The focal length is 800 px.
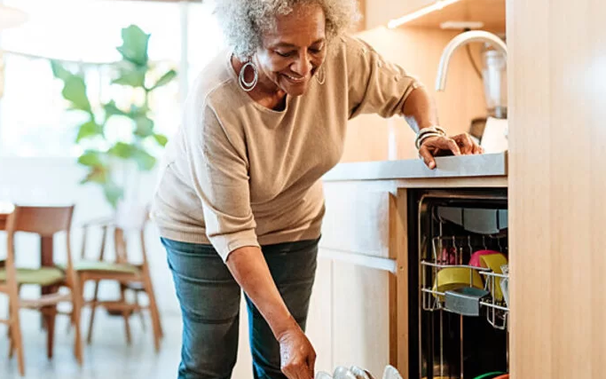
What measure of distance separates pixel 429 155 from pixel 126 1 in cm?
477

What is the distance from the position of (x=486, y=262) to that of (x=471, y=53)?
3.85 ft

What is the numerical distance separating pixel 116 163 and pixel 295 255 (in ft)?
12.9

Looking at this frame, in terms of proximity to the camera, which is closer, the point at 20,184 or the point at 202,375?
the point at 202,375

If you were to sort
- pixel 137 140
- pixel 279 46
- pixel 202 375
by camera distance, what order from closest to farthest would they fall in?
pixel 279 46
pixel 202 375
pixel 137 140

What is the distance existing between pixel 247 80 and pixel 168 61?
4.49m

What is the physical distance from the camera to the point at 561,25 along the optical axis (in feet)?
3.65

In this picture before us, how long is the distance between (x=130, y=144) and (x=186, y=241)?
3.79m

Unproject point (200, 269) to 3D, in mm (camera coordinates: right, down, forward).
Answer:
(-211, 164, 1640)

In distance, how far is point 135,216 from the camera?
4443 mm

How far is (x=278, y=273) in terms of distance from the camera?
1701 millimetres

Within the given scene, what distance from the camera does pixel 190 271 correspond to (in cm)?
165

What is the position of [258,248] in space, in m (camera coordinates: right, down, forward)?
(-0.08, 0.10, 1.42)

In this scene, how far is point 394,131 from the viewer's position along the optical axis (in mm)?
2437

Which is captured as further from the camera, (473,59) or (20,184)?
(20,184)

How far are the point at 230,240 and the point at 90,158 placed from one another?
409cm

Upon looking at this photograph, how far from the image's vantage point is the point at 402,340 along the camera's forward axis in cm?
174

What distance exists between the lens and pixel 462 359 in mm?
1775

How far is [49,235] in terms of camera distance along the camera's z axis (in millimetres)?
4113

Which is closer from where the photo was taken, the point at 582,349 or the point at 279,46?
the point at 582,349

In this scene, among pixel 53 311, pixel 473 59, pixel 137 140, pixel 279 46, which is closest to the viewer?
pixel 279 46

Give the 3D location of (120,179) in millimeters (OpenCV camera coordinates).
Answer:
(-1277, -68, 5578)

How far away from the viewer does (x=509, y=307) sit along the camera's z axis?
1249mm
